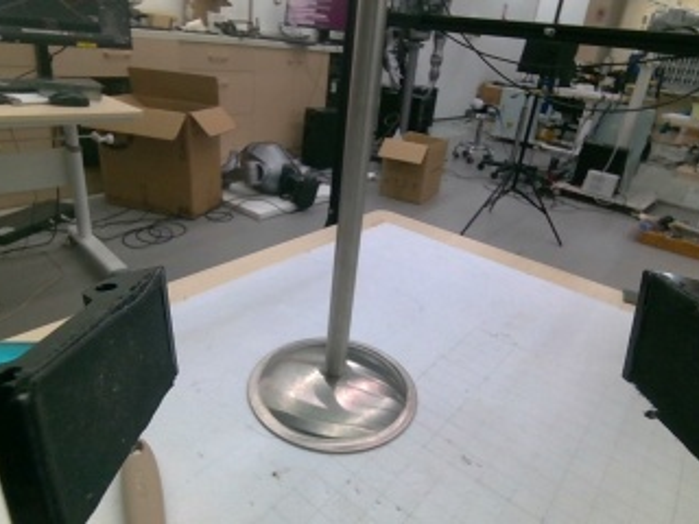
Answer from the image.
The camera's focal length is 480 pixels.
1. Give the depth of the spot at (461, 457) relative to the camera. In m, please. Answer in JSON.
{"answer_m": 0.366}
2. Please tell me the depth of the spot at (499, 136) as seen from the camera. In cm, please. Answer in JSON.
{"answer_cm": 482.8}
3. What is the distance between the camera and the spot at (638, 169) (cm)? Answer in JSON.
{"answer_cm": 367.6}
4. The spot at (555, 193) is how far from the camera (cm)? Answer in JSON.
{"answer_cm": 362.3}
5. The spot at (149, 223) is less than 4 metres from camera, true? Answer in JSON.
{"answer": true}
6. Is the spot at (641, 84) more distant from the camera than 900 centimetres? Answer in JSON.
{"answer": false}
